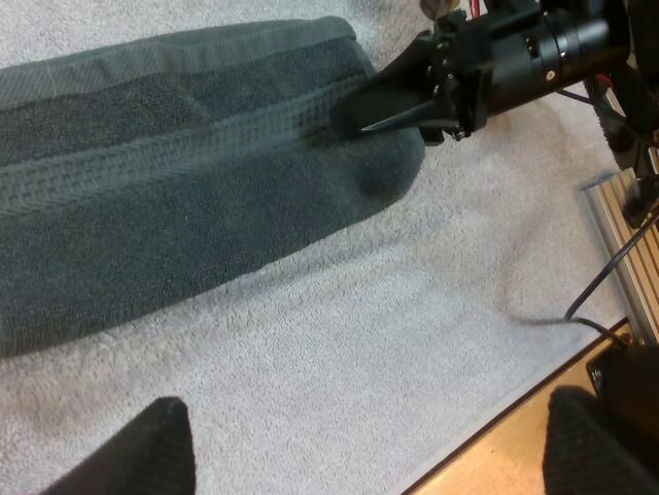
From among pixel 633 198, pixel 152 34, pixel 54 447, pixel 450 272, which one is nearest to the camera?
pixel 54 447

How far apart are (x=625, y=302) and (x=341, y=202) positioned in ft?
0.979

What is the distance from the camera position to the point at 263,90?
15.62 inches

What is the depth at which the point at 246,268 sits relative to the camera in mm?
362

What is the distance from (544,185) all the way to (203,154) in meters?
0.312

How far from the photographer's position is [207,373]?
335mm

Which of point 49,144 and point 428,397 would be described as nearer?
point 49,144

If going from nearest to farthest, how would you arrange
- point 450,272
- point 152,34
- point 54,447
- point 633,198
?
1. point 54,447
2. point 152,34
3. point 450,272
4. point 633,198

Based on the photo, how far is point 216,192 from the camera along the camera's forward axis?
36.3 centimetres

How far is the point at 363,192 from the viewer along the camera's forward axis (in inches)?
16.61

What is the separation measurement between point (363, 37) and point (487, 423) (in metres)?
0.291

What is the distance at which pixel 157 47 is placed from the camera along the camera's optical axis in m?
0.363

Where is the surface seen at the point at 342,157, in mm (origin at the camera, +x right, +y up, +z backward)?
(0, 68, -417)

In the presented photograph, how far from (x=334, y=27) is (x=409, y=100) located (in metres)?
0.126

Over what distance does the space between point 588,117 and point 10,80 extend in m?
0.504

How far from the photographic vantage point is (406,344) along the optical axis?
0.416 metres

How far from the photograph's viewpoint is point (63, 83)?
328 mm

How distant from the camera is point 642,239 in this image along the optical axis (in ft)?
1.874

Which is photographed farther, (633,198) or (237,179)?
(633,198)

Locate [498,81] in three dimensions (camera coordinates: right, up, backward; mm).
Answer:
(83, 94, -334)

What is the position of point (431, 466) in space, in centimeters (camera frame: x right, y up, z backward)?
(5.8, -13.3, -40.3)

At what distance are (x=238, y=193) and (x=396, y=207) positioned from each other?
4.80 inches
